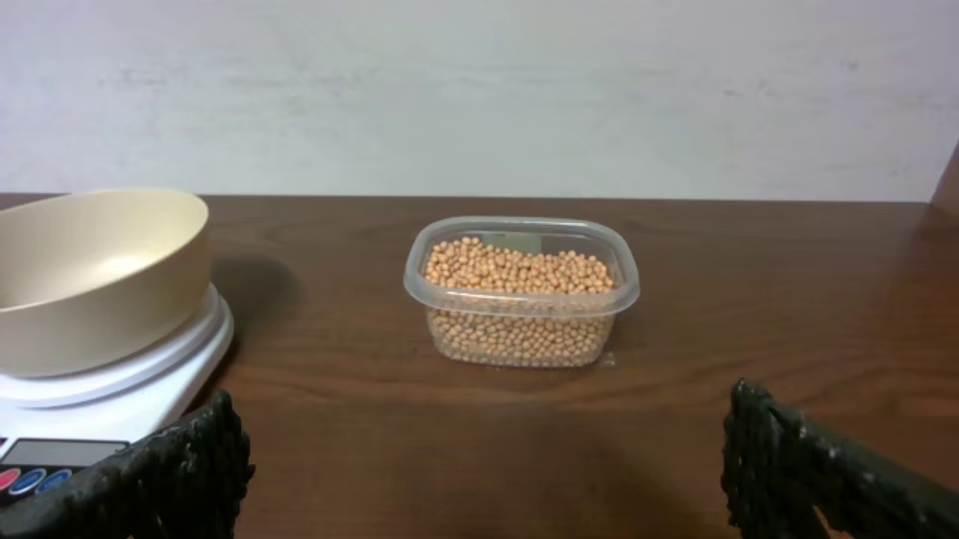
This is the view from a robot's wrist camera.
(1) 6 cm forward along the gripper axis — would that still leave it short of the scale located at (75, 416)?
Options: No | Yes
Solution: Yes
(2) What's the lateral misalignment of the scale relative to the jaws?
Options: 24.1 cm to the right | 24.1 cm to the left
Solution: 24.1 cm to the left
